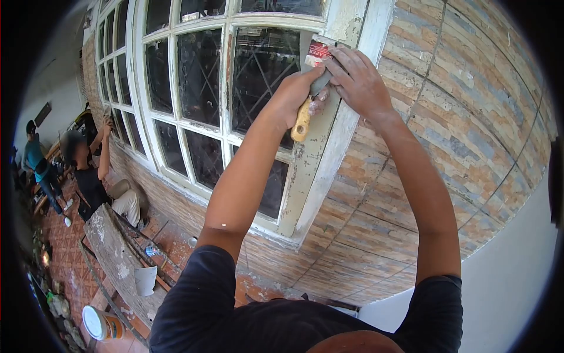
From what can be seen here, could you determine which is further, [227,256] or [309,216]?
[309,216]

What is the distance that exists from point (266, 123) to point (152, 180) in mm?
1219

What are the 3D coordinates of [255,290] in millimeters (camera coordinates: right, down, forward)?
(-269, 891, 1277)

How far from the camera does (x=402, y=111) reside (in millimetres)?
305

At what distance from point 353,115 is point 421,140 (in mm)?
173

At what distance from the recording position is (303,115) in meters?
0.302

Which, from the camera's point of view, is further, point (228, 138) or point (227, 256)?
point (228, 138)

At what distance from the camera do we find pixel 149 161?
35.60 inches

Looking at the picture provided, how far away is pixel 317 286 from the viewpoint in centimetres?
112.0

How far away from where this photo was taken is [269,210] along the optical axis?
760 millimetres

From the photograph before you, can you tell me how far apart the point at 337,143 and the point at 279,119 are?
0.212 m

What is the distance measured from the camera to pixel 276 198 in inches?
28.91

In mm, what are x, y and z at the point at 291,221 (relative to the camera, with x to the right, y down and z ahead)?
(13, 156, 721)

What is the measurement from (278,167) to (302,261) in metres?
0.520

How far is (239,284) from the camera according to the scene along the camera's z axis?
131.0cm

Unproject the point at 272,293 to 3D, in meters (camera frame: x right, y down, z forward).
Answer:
(-0.125, 0.924, 1.299)

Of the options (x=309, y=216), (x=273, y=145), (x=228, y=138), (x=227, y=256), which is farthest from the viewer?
(x=309, y=216)

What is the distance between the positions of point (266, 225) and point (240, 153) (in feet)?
1.896

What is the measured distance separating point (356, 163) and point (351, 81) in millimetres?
218

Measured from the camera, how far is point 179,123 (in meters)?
0.592

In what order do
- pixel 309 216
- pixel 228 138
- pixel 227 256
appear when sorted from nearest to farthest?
pixel 227 256, pixel 228 138, pixel 309 216

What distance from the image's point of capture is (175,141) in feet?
2.370
